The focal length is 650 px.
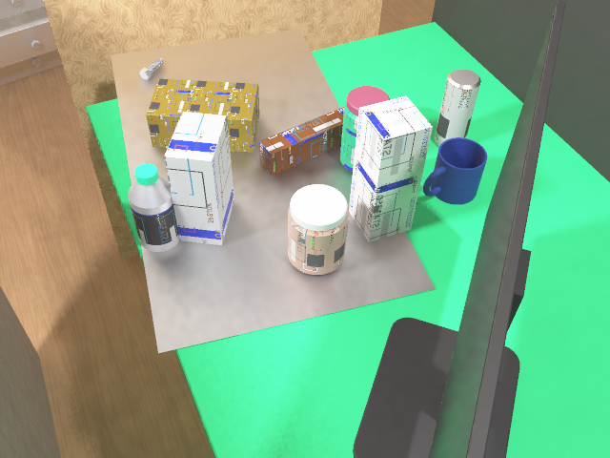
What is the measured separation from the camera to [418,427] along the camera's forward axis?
766 millimetres

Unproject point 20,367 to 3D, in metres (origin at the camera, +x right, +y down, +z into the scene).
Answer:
(-0.584, 0.285, 1.329)

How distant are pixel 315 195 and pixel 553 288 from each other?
36.5 cm

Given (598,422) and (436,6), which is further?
(436,6)

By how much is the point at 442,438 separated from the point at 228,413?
1.055 ft

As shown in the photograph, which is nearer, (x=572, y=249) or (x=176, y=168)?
(x=176, y=168)

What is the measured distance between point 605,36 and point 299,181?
51.8 cm

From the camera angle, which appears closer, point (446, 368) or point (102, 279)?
point (446, 368)

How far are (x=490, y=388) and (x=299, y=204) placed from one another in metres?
0.53

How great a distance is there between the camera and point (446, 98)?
3.434ft

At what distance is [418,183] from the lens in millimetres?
911

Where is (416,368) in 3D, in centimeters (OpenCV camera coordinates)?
(14.0, 17.7, 81.9)

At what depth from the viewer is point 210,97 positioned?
42.57 inches

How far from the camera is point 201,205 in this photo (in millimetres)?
897

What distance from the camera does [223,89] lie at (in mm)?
1098

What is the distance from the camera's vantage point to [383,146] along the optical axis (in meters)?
0.82

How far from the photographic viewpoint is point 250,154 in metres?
1.09
